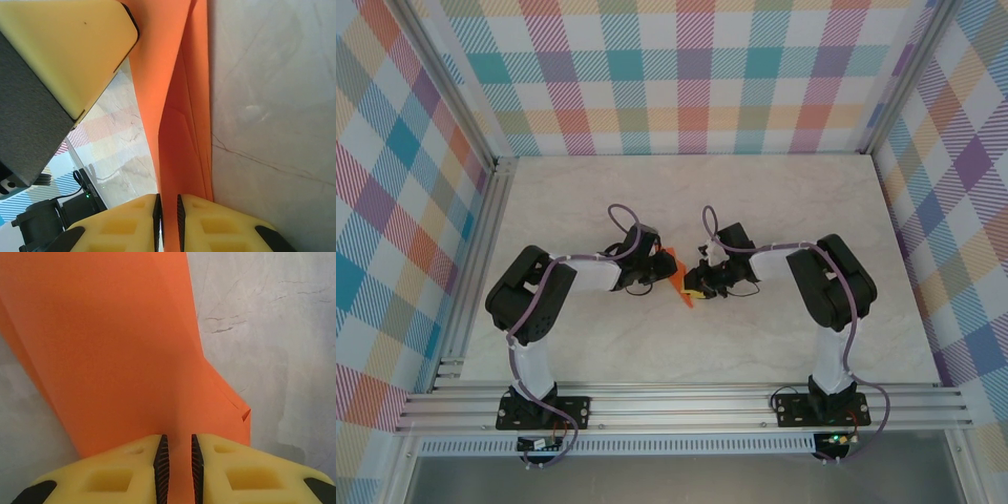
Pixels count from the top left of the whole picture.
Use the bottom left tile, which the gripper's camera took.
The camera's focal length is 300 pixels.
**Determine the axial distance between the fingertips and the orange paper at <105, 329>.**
0.3 inches

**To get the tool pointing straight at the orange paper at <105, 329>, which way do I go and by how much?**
left: 0.8 inches and up: 1.5 inches

